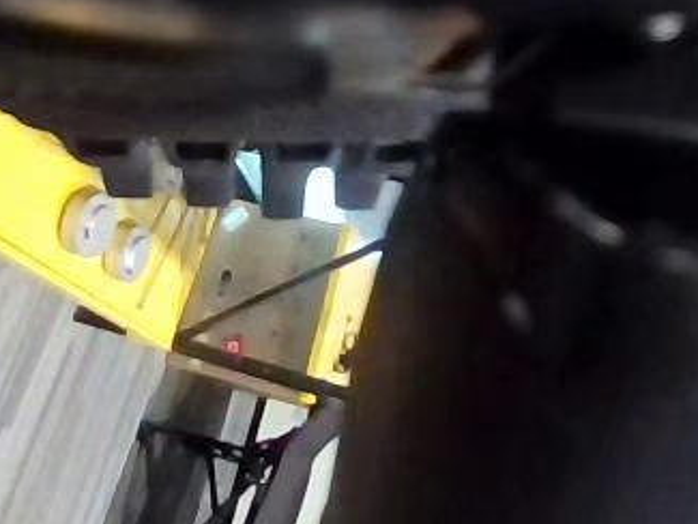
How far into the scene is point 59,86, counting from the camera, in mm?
58
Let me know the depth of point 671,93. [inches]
2.2
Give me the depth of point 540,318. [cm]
5.3
